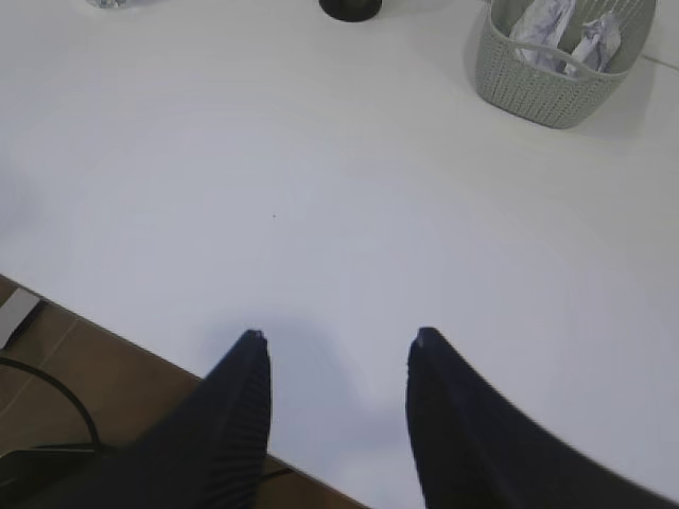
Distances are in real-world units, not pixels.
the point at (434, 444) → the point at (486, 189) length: 46cm.
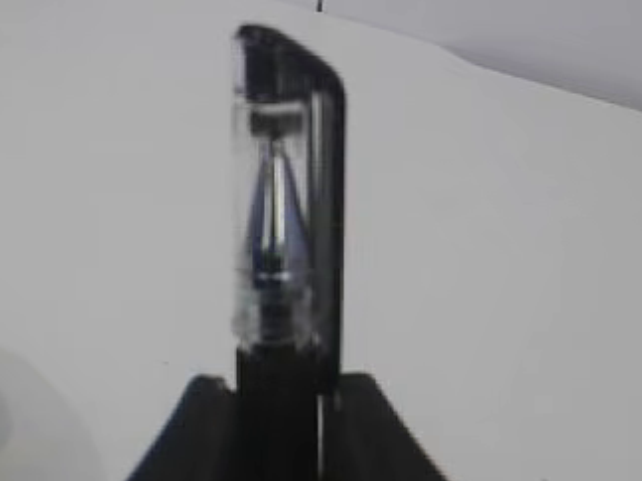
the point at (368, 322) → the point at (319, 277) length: 37cm.
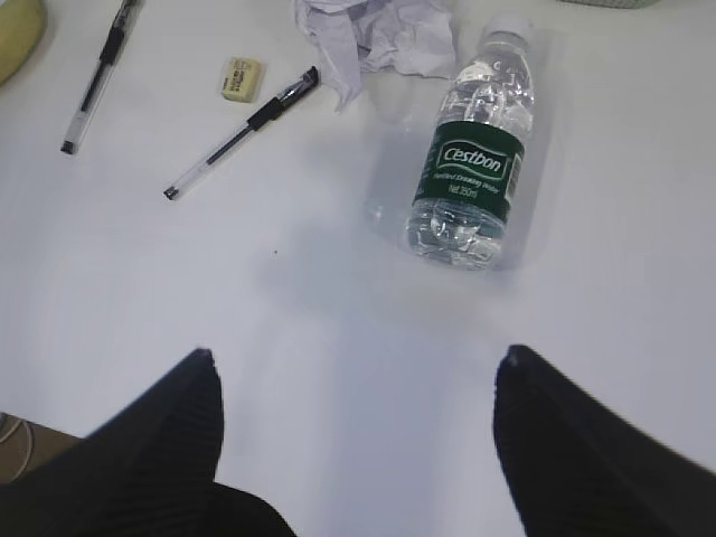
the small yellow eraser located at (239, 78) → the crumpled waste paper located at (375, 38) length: 11cm.
